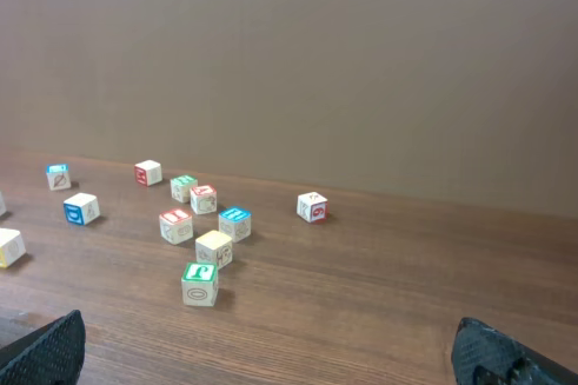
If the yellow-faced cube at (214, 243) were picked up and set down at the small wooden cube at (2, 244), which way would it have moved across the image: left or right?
left
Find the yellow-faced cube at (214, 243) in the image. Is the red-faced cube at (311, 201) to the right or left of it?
right
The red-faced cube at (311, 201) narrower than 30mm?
No
